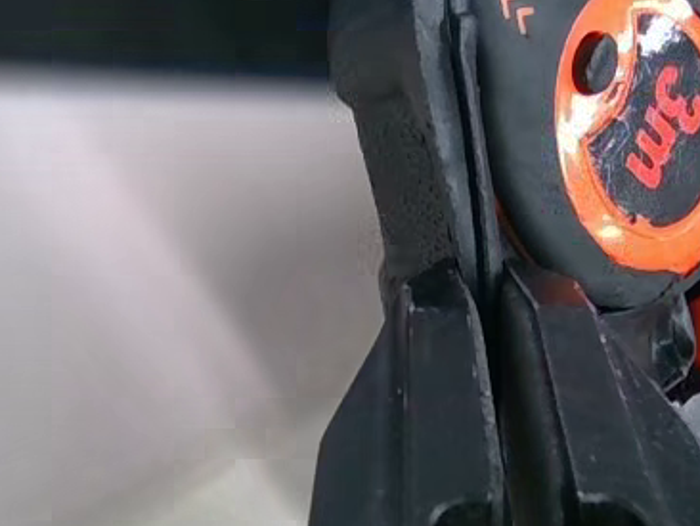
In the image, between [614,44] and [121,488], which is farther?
[121,488]

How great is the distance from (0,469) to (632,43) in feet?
0.478

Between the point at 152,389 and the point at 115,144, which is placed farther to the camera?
the point at 115,144

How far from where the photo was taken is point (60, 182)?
0.220 m

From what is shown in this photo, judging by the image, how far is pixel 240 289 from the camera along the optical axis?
20.4cm

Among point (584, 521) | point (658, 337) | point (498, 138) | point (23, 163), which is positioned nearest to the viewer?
point (584, 521)

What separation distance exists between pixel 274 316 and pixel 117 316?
38mm

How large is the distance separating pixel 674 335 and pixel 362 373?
0.065 meters

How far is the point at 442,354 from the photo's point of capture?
0.072 metres

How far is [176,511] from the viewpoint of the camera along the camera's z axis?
0.161m

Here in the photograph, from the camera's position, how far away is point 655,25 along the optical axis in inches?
4.10

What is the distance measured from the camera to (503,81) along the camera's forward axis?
0.090 meters

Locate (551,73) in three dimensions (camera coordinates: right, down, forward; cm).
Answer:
(2.6, -2.4, 9.4)

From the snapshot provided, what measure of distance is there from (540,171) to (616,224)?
16 millimetres

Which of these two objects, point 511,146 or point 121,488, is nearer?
point 511,146

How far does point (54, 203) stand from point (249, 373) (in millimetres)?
77

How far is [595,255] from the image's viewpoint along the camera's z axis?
0.325 ft

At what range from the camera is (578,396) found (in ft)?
0.217

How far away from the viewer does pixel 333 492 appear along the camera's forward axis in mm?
63

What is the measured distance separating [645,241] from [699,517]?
54 millimetres

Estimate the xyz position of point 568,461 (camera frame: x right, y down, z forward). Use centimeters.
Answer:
(1.8, 1.7, 6.2)

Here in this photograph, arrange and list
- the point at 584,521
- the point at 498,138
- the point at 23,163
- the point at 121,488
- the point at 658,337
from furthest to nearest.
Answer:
the point at 23,163
the point at 121,488
the point at 658,337
the point at 498,138
the point at 584,521

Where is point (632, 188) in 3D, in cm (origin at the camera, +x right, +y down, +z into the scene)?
(4.0, -1.0, 10.3)
